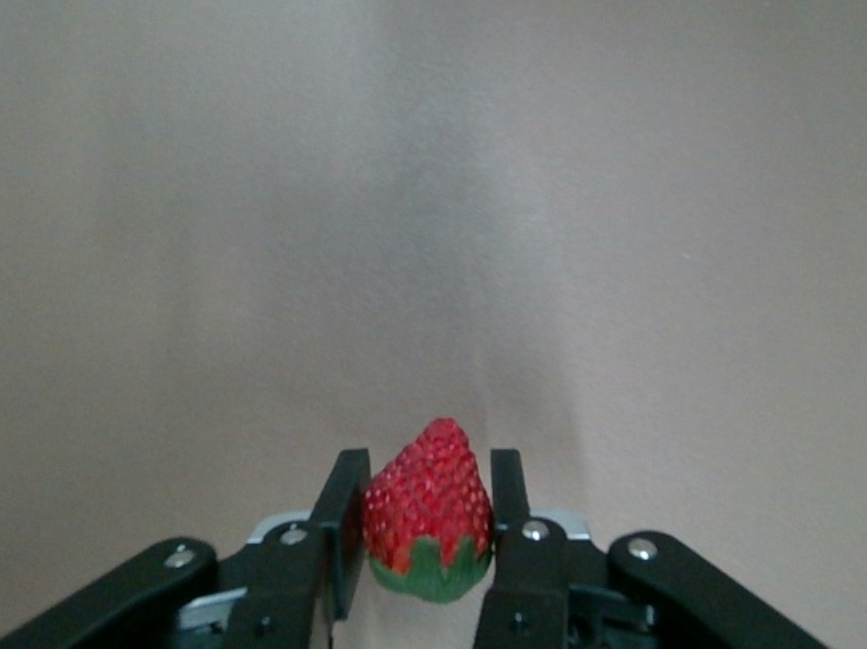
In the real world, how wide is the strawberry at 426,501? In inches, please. 1.1 in
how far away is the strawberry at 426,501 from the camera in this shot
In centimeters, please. 13.5 cm
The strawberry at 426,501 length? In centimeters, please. 4.1 cm
